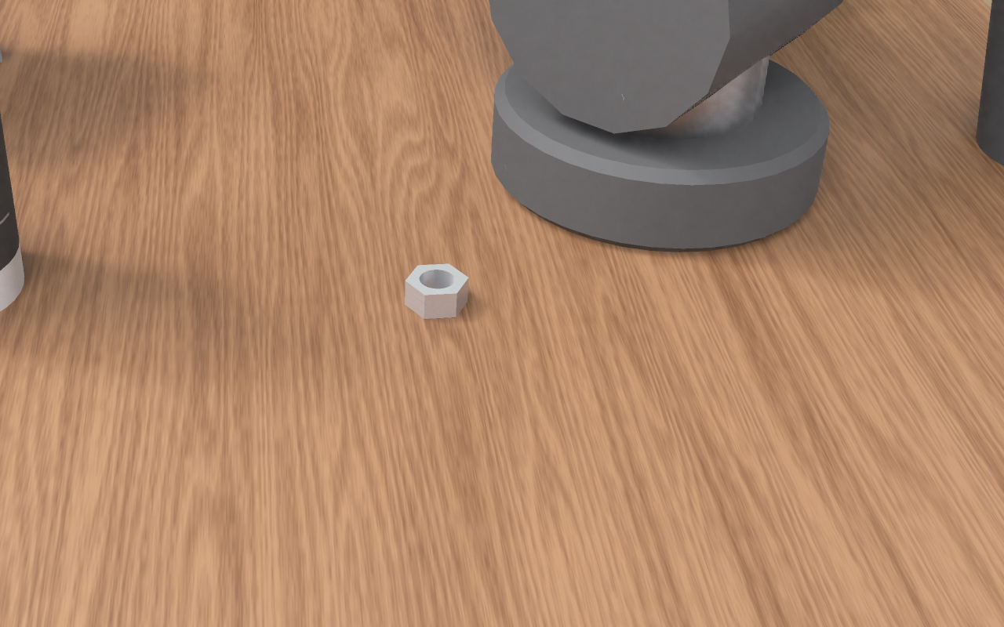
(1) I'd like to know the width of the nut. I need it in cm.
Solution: 2.2 cm
